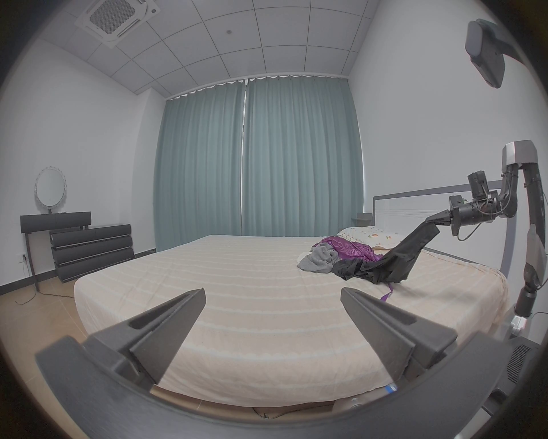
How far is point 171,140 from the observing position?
2.016 m

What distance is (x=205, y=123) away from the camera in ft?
6.387

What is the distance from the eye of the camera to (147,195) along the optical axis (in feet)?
6.456

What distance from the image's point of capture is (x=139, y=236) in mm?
1833

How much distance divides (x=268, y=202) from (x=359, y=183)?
129.1 centimetres

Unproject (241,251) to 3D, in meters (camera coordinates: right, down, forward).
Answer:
(-0.222, 0.226, 1.018)

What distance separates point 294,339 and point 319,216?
5.728ft

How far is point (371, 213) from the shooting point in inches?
63.27

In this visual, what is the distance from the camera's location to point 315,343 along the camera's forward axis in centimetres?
27.1

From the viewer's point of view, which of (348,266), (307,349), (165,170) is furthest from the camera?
(165,170)

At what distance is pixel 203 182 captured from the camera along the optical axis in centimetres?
200.6

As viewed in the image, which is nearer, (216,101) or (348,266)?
(348,266)

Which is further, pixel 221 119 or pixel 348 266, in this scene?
pixel 221 119

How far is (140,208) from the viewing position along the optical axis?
185.1 cm

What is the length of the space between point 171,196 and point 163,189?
233 mm

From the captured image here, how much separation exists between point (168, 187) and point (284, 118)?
2087 millimetres

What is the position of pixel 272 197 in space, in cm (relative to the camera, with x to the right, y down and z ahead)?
(-0.9, -29.4, 194.2)

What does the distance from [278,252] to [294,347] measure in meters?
0.758

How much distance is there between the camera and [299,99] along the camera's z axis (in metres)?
1.808

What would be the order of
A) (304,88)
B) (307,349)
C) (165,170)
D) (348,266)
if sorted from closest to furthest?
(307,349) → (348,266) → (304,88) → (165,170)

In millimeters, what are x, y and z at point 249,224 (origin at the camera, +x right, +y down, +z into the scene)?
(-331, 62, 1989)

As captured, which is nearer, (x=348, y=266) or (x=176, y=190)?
(x=348, y=266)

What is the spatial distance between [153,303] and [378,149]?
2.178m
